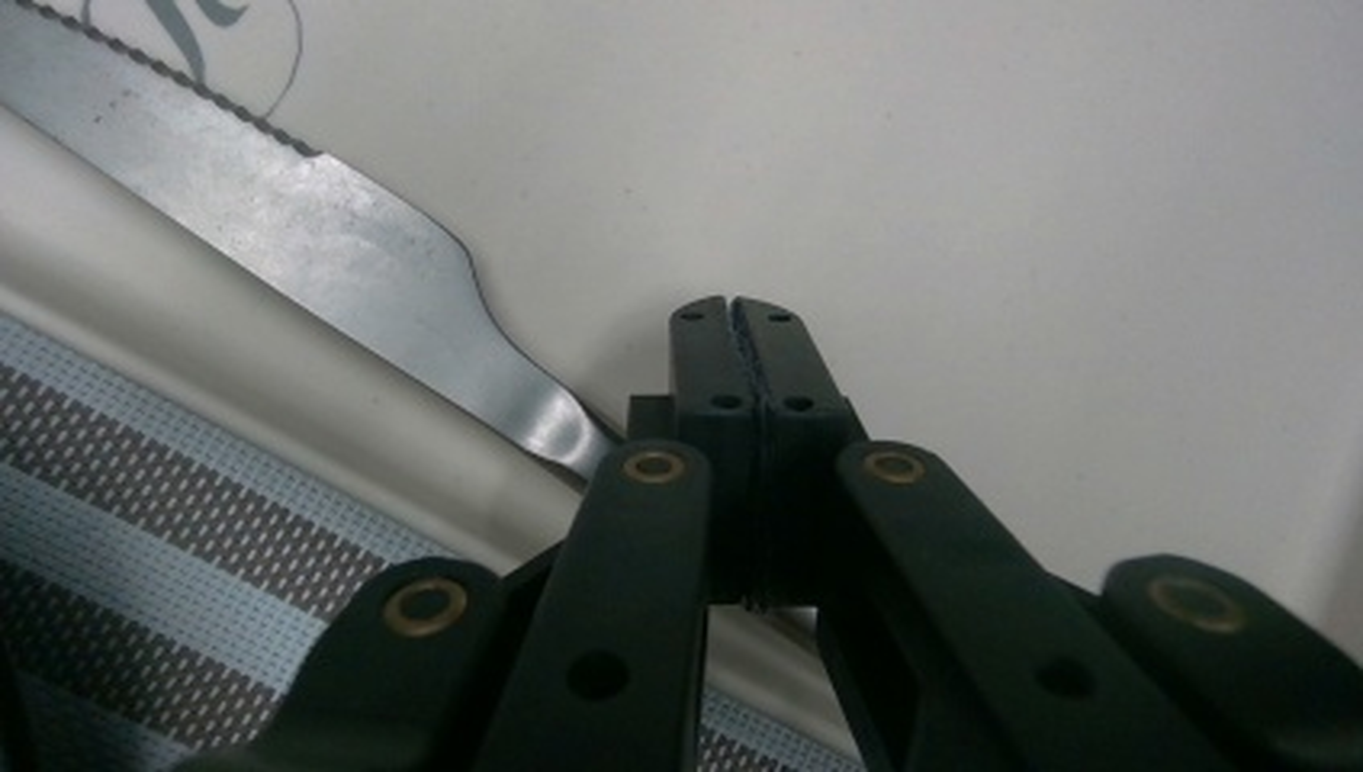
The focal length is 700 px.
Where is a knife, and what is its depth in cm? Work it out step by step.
Location: (371, 258)
Opposite edges: (267, 280), (344, 165)
Apparent size = √((344 - 267)² + (280 - 165)²) = 138 px
True size ≈ 2.0 cm
Distance from the camera = focal length × true size / apparent size = 700 × 2.0 / 138 = 10.1 cm
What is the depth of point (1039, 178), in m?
0.127
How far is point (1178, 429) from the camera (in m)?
0.127
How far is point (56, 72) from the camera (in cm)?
9.8
